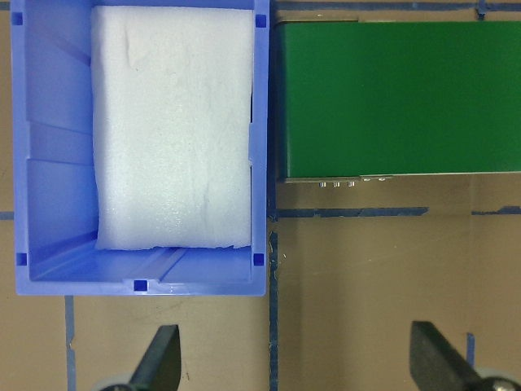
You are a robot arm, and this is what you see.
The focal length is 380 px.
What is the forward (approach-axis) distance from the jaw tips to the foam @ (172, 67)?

The foam @ (172, 67) is 26.2 cm ahead.

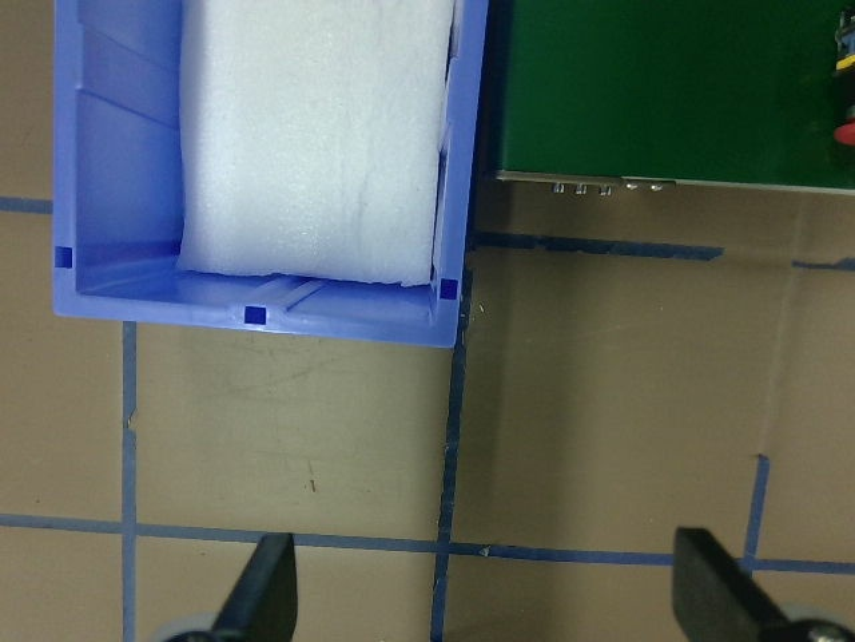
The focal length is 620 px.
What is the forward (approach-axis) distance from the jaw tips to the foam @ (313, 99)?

The foam @ (313, 99) is 25.6 cm ahead.

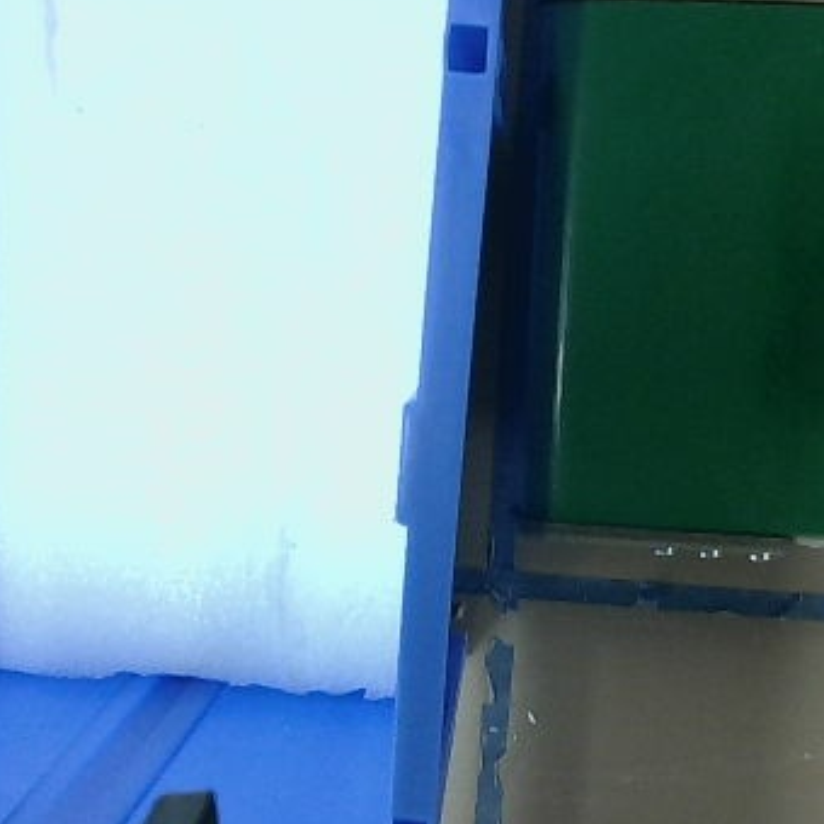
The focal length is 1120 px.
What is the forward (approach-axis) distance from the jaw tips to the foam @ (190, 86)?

The foam @ (190, 86) is 21.5 cm ahead.

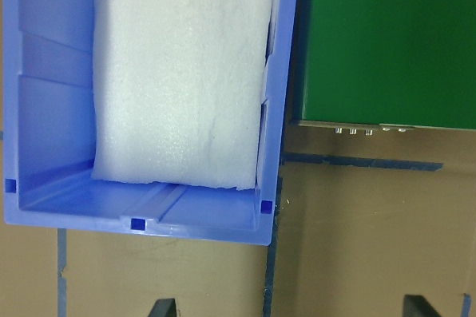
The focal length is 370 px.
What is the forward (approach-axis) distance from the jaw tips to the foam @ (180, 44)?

The foam @ (180, 44) is 22.0 cm ahead.

